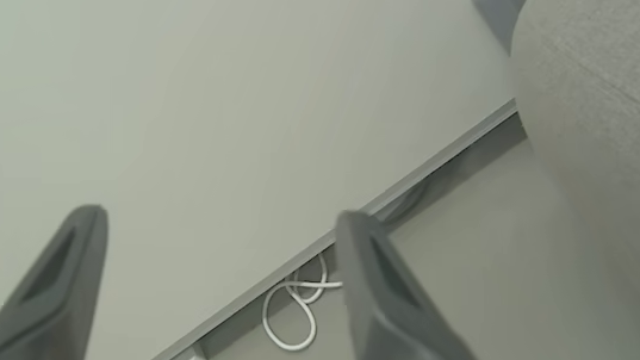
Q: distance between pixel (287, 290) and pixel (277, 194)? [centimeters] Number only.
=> 21.2
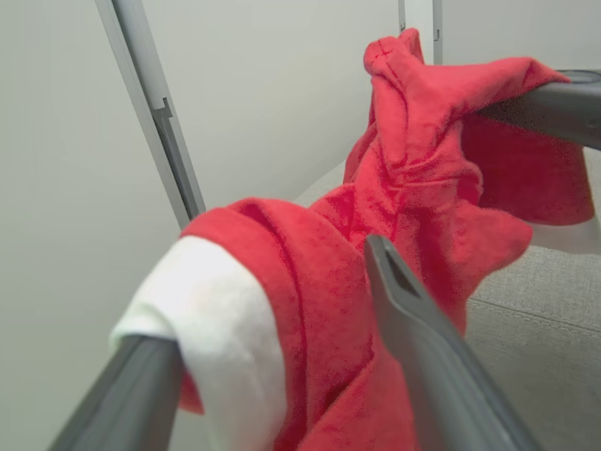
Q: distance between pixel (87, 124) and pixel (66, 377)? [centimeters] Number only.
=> 39.5
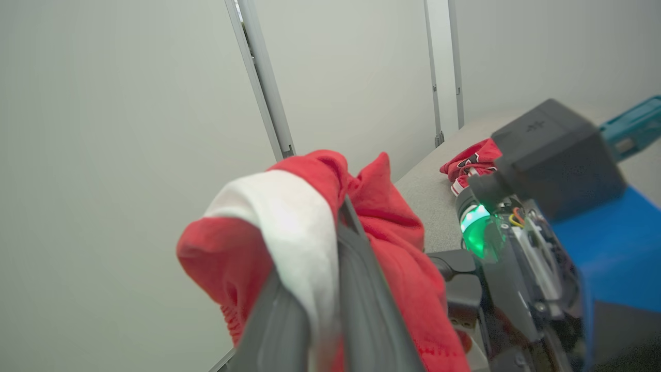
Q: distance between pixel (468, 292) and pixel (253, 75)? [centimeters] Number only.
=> 67.7
